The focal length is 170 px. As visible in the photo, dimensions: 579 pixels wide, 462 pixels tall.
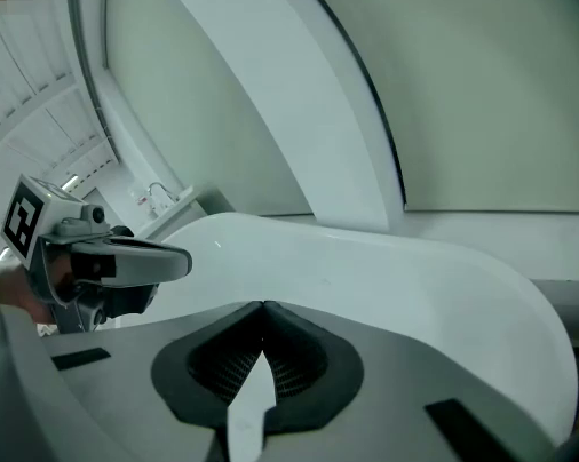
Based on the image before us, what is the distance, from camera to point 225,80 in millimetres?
496

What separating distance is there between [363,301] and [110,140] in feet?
16.606

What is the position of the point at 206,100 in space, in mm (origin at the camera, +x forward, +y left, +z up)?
(611, 369, 612)

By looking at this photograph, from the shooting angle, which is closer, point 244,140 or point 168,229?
point 244,140

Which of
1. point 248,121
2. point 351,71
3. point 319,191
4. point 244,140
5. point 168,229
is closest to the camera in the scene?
point 351,71

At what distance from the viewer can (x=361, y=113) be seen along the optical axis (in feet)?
0.927

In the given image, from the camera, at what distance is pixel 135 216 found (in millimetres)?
4123

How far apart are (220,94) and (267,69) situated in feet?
1.474

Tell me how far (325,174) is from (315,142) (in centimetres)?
7.9

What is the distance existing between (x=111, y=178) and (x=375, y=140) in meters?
6.602

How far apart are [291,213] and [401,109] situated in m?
0.656

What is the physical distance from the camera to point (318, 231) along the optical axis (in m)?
0.538

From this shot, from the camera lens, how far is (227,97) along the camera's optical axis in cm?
55.4

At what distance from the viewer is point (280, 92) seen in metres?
0.293

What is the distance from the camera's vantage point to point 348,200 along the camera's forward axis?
0.411m

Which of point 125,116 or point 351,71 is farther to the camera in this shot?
point 125,116

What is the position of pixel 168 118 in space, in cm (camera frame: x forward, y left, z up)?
(86.9, 81.8, 78.6)

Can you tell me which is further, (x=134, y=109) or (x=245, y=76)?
(x=134, y=109)

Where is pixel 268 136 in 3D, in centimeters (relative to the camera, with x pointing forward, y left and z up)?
(61.2, 7.5, 36.9)

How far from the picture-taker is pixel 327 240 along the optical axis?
1.712 ft

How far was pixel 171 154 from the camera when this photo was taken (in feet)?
4.179

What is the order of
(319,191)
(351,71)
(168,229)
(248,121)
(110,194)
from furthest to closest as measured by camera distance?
(110,194) → (168,229) → (248,121) → (319,191) → (351,71)

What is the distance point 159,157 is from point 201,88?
129.7 cm
